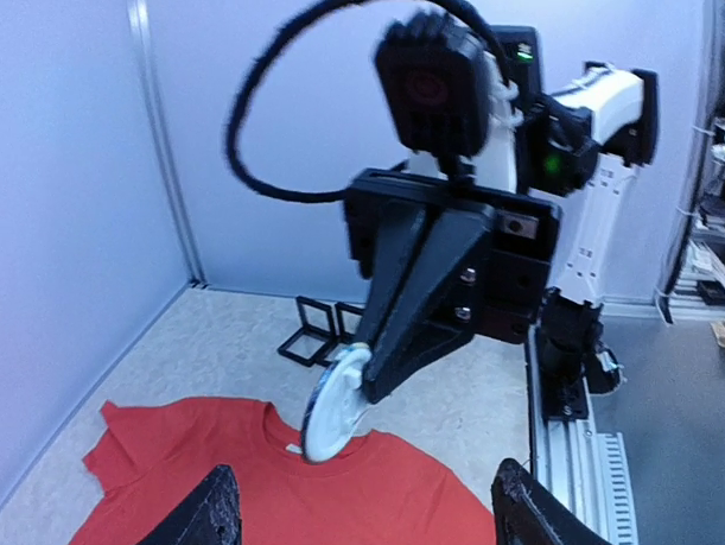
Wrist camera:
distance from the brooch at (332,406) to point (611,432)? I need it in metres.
0.532 metres

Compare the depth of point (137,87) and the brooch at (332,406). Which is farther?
point (137,87)

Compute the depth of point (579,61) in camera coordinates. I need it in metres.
0.538 metres

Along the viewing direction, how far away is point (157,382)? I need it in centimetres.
63.4 centimetres

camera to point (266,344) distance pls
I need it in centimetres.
70.9 centimetres

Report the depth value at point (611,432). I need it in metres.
0.482 metres

